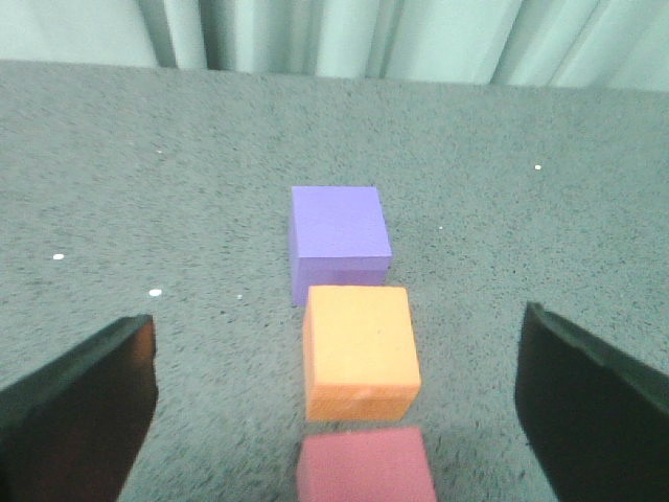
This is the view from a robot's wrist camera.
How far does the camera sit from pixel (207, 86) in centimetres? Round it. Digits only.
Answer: 50
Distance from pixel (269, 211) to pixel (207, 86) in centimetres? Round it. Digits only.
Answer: 17
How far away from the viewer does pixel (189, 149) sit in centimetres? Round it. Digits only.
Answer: 45
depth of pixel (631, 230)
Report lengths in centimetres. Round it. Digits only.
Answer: 45
